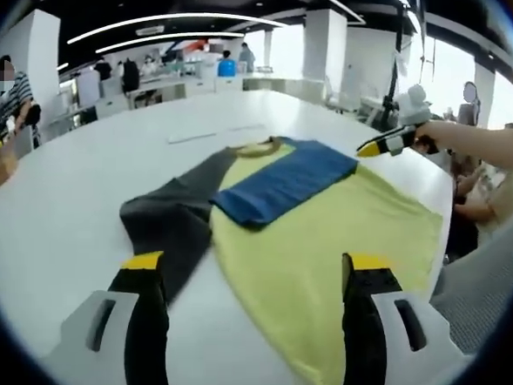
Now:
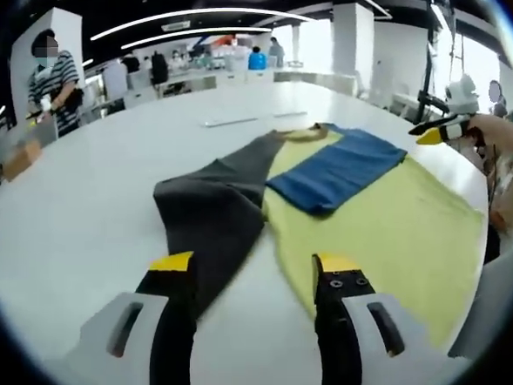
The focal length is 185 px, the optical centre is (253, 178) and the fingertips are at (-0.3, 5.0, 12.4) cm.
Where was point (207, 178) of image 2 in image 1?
[164, 197]
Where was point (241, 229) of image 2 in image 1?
[190, 243]
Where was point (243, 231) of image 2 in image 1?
[192, 245]
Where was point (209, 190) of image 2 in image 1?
[165, 209]
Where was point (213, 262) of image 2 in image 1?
[169, 273]
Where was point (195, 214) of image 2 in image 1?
[154, 231]
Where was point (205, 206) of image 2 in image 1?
[161, 224]
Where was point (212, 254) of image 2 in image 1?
[168, 265]
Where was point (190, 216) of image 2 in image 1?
[151, 232]
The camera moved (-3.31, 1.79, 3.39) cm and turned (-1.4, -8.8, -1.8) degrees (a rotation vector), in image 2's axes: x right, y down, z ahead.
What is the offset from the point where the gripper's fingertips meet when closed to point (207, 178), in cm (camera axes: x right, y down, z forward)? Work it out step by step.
Match in image 1: (164, 197)
Lens distortion: too large to triangulate
Depth ≈ 23.4 cm
Right of the camera = (x - centre x) · depth / focal length = (207 - 253) · 23.4 / 185 = -5.8 cm
Down from the camera = (y - centre y) · depth / focal length = (178 - 178) · 23.4 / 185 = 0.0 cm
From the fingertips = (right, down, depth) - fingertips = (-5.8, 0.0, 23.4) - (-0.3, 5.0, 12.4) = (-5.5, -5.0, 11.0) cm
Between the fingers? no
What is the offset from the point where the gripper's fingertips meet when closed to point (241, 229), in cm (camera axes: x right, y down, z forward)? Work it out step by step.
Match in image 1: (190, 243)
Lens distortion: too large to triangulate
Depth ≈ 16.9 cm
Right of the camera = (x - centre x) · depth / focal length = (241 - 253) · 16.9 / 185 = -1.1 cm
Down from the camera = (y - centre y) · depth / focal length = (229 - 178) · 16.9 / 185 = 4.7 cm
From the fingertips = (right, down, depth) - fingertips = (-1.1, 4.7, 16.9) - (-0.3, 5.0, 12.4) = (-0.8, -0.3, 4.5) cm
Between the fingers? no
